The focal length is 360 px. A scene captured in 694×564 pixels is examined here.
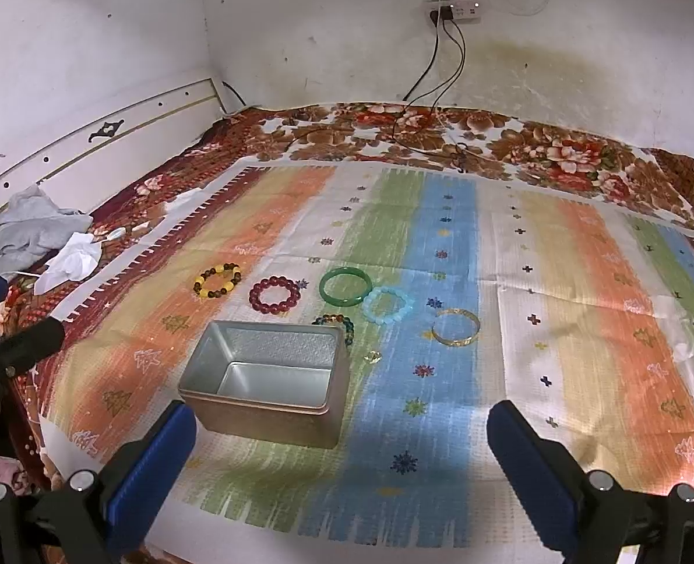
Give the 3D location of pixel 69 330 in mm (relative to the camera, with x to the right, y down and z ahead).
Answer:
(-437, 68, 434)

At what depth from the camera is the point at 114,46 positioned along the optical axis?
84.1cm

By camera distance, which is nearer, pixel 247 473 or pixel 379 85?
pixel 247 473

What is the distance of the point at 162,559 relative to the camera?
0.199 m

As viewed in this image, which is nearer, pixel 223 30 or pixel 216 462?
pixel 216 462

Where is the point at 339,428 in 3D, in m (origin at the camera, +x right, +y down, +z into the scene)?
(-0.007, 0.137, 0.317)

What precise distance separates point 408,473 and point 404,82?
124.6 centimetres

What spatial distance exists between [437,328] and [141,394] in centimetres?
37.0

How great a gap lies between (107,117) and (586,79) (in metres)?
1.592

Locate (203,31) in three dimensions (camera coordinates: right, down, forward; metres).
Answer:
(-0.615, -1.108, 1.187)

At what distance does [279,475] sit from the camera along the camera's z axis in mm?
284

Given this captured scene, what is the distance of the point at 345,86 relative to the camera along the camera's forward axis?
3.990ft

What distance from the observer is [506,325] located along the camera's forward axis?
1.400 feet

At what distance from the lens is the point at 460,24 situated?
36.87 inches

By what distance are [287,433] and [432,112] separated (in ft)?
3.787

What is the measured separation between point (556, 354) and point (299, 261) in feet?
1.307

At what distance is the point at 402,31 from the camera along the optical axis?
1.020 metres

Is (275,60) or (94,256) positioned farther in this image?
(275,60)

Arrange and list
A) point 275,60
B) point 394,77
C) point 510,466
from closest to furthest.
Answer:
point 510,466, point 394,77, point 275,60

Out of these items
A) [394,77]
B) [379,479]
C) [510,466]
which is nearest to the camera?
[510,466]

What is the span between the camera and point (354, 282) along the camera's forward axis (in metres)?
0.516

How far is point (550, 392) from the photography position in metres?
0.328

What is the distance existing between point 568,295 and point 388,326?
11.30 inches
